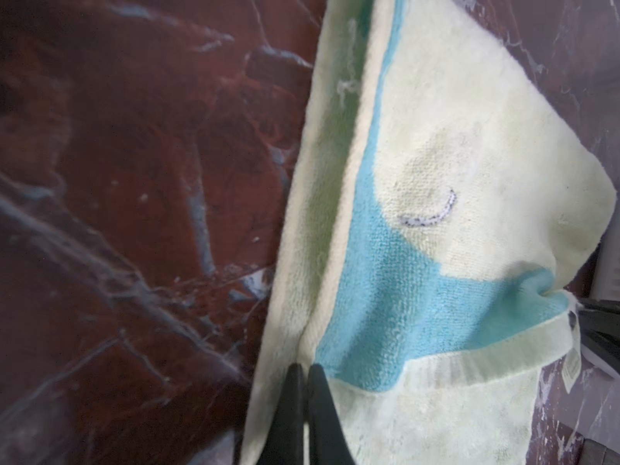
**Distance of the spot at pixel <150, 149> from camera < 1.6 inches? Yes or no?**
no

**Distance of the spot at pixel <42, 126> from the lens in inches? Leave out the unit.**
2.4

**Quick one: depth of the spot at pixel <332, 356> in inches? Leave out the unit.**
4.1

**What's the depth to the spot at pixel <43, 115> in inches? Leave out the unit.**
2.4

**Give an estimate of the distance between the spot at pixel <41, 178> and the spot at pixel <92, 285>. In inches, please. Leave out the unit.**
1.0

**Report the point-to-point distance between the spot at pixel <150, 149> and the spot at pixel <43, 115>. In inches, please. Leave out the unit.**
0.9

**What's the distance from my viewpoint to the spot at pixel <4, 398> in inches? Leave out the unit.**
2.4

